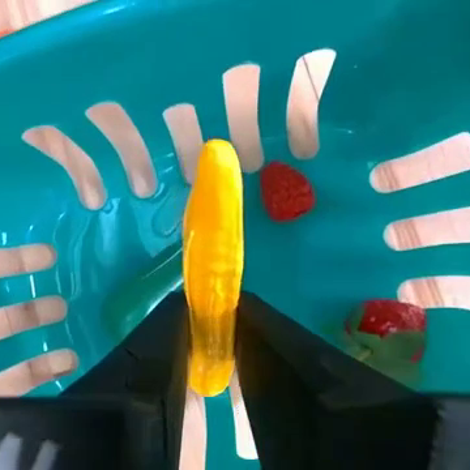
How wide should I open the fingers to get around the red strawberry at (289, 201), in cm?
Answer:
Roughly 2 centimeters
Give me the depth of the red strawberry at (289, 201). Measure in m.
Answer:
Roughly 0.19 meters
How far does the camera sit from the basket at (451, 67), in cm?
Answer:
Roughly 13 centimeters
